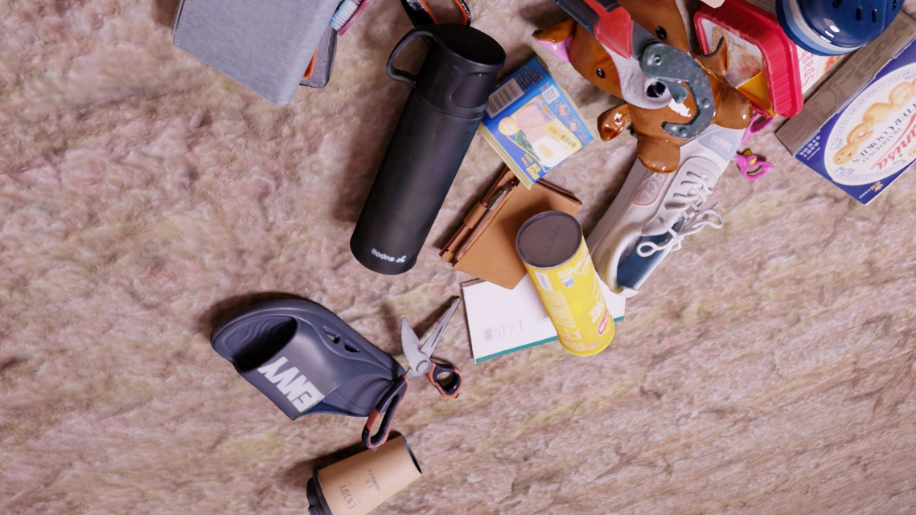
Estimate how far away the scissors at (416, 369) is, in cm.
88.1
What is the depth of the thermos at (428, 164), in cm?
65.7
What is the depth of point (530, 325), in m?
0.907
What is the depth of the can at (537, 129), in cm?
69.0
